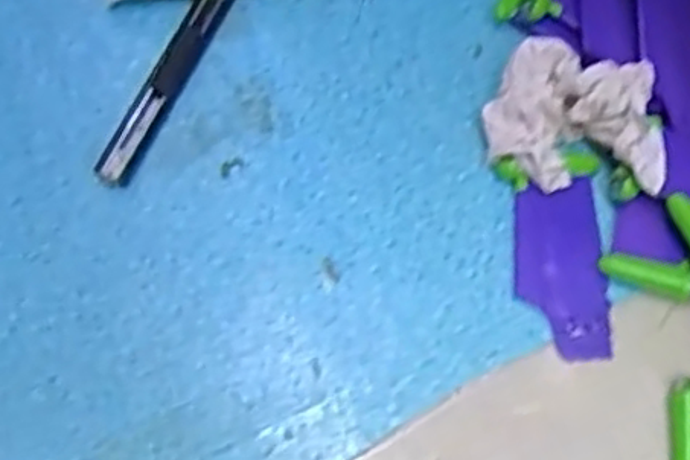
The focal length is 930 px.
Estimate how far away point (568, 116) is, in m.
0.381
